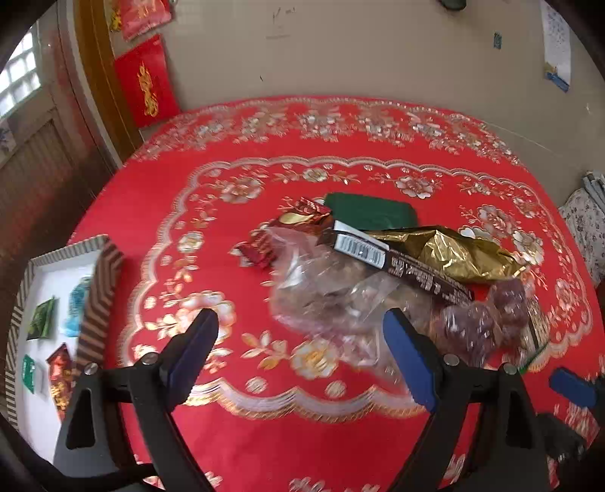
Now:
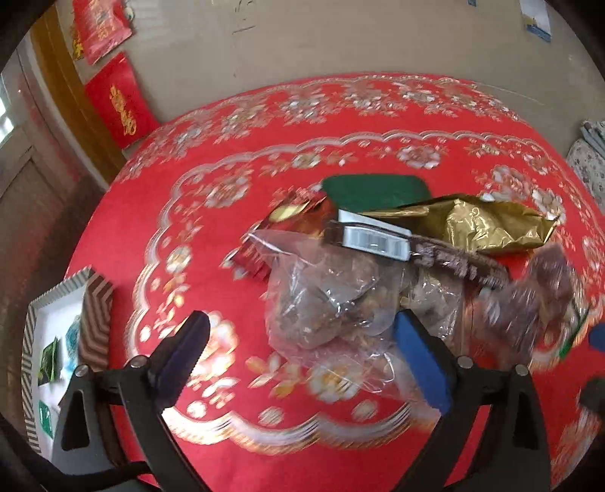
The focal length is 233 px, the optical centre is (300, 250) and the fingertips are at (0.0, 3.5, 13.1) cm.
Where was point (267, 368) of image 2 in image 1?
[258, 343]
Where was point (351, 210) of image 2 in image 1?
[346, 223]
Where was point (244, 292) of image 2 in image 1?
[247, 278]
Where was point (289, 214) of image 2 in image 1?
[295, 221]
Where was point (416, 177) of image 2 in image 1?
[408, 205]
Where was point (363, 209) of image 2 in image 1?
[357, 226]
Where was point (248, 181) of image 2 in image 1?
[261, 184]
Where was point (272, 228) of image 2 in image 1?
[279, 226]
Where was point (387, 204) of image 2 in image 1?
[377, 225]
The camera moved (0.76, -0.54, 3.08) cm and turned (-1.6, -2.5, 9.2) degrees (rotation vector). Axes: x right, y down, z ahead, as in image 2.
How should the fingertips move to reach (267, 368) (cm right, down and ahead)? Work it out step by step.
In image 1: (258, 343)
Lens distortion: too large to triangulate
Depth by eye ≈ 12.3 cm
Right of the camera ≈ -1.9 cm
Down from the camera ≈ 6.9 cm
Offset = (right, down, depth) - fingertips = (-1.9, 6.9, 12.3) - (0.0, 3.5, 13.1) = (-1.9, 3.4, -0.8) cm
Between the fingers? no
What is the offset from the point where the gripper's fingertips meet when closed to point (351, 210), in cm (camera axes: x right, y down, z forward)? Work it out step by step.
In image 1: (346, 223)
Lens distortion: small
With the camera's turn undone = (346, 223) rotated by (1.6, 2.5, -9.2) degrees = (351, 208)
Parallax in y = 208 - 210 = -2 px, too small to triangulate
Depth by eye ≈ 16.5 cm
Right of the camera ≈ 3.8 cm
Down from the camera ≈ -2.9 cm
Offset = (right, down, depth) - fingertips = (3.8, -2.9, 16.5) - (0.0, 3.5, 13.1) = (3.8, -6.4, 3.4) cm
Between the fingers? no
